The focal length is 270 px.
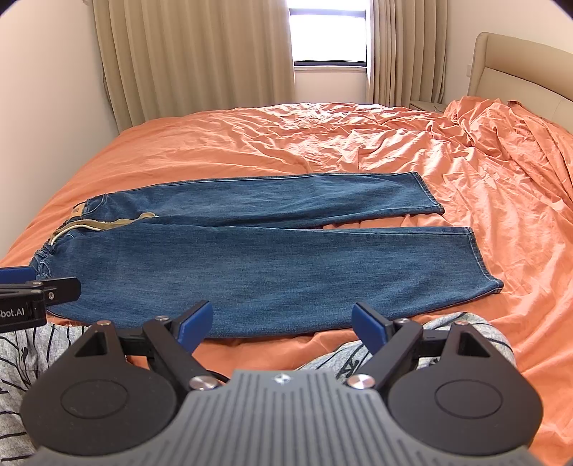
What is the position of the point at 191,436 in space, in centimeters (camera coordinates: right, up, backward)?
(-1.8, -3.7, -3.8)

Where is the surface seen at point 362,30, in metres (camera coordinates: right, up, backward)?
(0.613, 1.631, -1.530)

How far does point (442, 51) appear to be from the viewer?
138.2 cm

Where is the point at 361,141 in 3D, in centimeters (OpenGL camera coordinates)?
(24.3, 31.0, -77.7)

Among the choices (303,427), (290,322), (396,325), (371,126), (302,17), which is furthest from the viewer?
(302,17)

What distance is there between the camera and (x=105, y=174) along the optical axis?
741mm

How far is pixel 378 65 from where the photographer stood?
1.50m

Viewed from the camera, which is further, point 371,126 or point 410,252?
point 371,126

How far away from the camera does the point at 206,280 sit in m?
0.41

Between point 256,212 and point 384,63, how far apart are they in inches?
66.78

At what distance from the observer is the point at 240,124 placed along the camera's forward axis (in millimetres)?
977

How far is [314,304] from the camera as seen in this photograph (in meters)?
0.37

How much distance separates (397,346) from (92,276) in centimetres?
51.2

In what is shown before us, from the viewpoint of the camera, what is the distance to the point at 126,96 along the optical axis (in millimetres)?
1517

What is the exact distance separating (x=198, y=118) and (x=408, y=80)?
4.974 feet

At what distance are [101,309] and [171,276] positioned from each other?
0.447 feet

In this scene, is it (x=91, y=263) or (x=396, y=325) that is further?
(x=91, y=263)

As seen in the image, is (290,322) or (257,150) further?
(257,150)

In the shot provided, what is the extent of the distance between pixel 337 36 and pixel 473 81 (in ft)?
3.50

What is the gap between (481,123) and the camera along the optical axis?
0.81 metres

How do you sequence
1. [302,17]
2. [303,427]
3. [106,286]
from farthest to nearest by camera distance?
[302,17]
[106,286]
[303,427]

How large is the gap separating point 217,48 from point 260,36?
296 millimetres

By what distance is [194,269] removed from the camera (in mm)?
427
